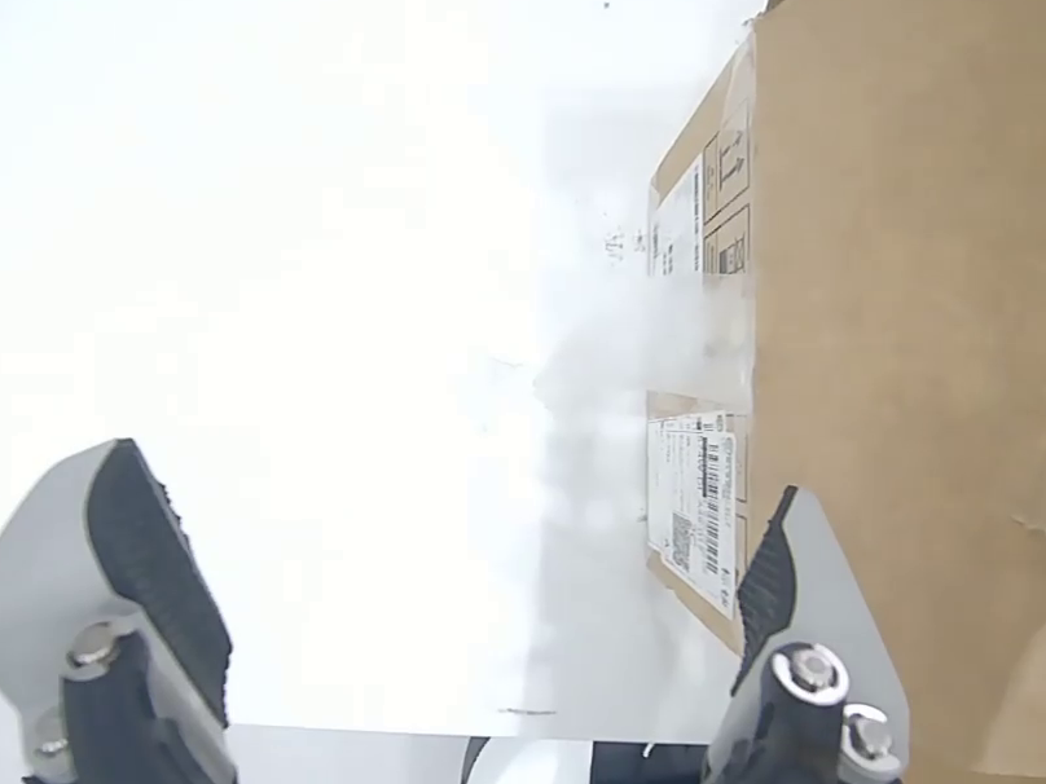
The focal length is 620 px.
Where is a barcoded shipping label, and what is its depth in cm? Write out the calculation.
Pixel: (691, 454)
Edge pixels: (691, 414), (691, 586)
Size in pixels = 586 - 414 = 172 px
Physical size ≈ 8.2 cm
Depth = focal length * physical size / size in pixels = 620 * 8.2 / 172 = 29.6 cm
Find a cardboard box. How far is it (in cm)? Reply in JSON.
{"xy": [980, 84], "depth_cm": 14.1}
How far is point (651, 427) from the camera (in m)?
0.376
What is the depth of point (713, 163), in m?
0.255
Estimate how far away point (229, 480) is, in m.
0.394
